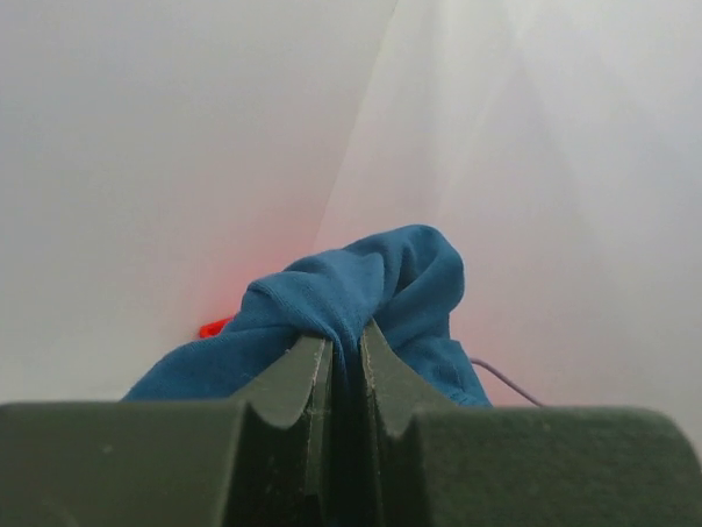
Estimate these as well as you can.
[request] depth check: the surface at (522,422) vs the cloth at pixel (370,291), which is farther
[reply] The cloth at pixel (370,291).
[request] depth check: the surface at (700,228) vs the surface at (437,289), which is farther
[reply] The surface at (700,228).
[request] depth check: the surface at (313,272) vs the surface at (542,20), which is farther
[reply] The surface at (542,20).
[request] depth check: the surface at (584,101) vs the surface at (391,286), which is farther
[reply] The surface at (584,101).
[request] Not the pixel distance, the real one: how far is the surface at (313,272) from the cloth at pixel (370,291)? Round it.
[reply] Approx. 0.02m.
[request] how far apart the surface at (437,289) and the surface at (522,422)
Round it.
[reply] Approx. 0.13m.
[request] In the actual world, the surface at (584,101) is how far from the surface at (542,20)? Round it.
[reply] Approx. 0.15m.
